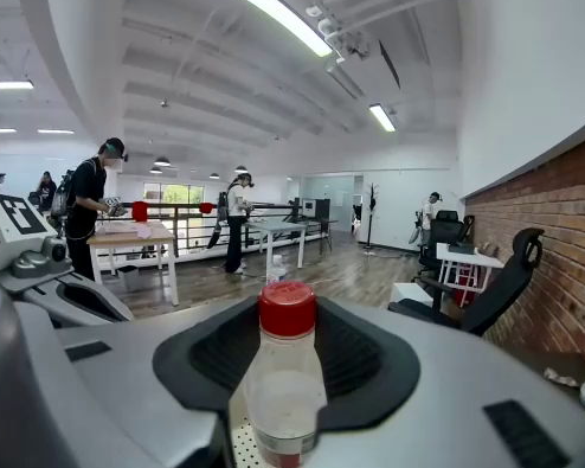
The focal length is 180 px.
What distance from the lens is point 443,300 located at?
1.980m

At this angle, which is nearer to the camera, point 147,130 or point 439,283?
point 439,283

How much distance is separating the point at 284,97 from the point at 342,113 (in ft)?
5.128

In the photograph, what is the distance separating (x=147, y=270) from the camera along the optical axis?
2292 mm

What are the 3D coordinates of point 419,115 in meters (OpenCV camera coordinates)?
(2.872, -2.528, 2.948)

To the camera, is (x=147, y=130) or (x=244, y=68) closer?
(x=244, y=68)

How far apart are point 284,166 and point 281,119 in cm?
177.6

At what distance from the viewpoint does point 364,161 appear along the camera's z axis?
4.711 m

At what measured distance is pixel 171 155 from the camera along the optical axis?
212.72 inches

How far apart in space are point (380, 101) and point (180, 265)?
188.22 inches

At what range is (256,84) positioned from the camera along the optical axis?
2.983 m

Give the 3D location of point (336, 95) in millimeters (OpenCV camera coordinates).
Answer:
(999, -2977, 3131)

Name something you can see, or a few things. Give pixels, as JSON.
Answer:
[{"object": "clear red-capped plastic bottle", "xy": [287, 382]}]

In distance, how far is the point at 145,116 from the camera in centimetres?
347.6

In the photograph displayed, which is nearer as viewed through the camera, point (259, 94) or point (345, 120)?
point (259, 94)

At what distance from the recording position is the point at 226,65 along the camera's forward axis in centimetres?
228.9

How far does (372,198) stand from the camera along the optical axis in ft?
15.399

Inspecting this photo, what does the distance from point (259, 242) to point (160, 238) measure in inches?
104.21
